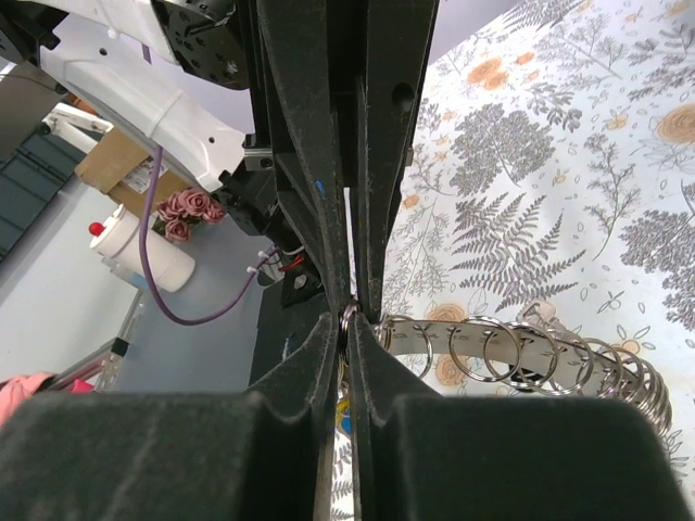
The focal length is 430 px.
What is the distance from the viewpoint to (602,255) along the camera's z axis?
29.8 centimetres

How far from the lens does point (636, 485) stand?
30 millimetres

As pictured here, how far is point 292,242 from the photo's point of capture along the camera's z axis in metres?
0.538

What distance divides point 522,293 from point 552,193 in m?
0.098

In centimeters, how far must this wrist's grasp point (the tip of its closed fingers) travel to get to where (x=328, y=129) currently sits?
6.5

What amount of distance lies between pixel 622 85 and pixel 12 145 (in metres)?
1.139

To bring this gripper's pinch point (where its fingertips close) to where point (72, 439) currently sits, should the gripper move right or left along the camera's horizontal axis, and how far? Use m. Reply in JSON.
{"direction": "left", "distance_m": 0.020}

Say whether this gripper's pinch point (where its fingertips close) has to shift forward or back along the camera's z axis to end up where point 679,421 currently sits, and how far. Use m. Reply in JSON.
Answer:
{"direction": "forward", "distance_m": 0.070}

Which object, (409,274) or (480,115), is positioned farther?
(480,115)

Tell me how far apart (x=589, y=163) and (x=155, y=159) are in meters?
0.416

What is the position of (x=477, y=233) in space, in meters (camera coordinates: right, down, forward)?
(0.117, -0.028, 0.386)

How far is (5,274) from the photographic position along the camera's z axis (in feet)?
6.567

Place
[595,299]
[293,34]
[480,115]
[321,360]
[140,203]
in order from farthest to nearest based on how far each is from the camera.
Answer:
1. [140,203]
2. [480,115]
3. [595,299]
4. [293,34]
5. [321,360]

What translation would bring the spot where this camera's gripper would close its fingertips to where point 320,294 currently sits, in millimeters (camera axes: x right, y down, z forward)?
(-30, 15, 342)

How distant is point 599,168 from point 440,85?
317 millimetres

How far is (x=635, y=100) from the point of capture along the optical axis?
35.7cm

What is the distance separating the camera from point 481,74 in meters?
0.540

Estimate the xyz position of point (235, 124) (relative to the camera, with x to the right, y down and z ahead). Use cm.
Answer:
(-20.9, -26.2, 78.9)

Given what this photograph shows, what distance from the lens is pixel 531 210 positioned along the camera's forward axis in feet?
1.190

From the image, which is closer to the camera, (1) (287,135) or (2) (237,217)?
(1) (287,135)

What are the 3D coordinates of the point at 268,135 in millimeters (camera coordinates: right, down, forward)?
(-35, -58, 190)

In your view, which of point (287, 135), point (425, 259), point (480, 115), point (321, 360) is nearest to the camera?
point (321, 360)

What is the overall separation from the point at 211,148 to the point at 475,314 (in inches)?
12.38

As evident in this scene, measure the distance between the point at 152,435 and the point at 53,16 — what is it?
1.562ft

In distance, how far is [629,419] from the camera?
0.111 ft

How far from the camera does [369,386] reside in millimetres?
82

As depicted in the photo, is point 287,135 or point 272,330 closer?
point 287,135
